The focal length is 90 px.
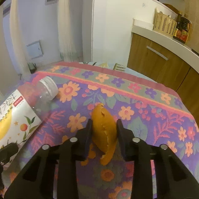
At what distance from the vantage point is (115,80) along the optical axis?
0.20m

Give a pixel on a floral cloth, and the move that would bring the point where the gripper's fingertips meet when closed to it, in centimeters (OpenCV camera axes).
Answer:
(151, 110), offset (8.5, -1.7, 2.3)

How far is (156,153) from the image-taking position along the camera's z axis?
59mm

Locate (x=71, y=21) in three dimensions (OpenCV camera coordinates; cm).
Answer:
(-23.3, -60.7, 52.9)

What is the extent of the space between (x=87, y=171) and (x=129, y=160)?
0.220 feet

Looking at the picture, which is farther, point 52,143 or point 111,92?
point 111,92

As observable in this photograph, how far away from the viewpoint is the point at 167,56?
29.1 cm

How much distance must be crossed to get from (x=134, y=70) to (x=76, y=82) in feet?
1.58

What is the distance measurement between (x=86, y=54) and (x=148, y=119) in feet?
2.02

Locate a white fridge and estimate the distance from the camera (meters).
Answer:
[112,30], 0.407 meters

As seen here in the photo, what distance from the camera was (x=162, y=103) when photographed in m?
0.16

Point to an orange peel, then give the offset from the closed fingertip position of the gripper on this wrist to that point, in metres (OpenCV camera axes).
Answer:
[105, 131], offset (-0.003, -0.002, -0.031)

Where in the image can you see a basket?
(165, 25)

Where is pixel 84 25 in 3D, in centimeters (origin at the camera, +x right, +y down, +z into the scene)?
(-11.6, -51.9, 50.3)

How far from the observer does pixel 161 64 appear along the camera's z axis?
0.34 meters

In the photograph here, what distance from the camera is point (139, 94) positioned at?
177 millimetres

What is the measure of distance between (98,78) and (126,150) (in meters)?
0.17

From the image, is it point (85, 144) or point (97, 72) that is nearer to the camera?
point (85, 144)

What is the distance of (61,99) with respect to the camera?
17.2 centimetres

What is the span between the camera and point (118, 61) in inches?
22.93

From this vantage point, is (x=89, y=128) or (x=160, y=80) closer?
(x=89, y=128)
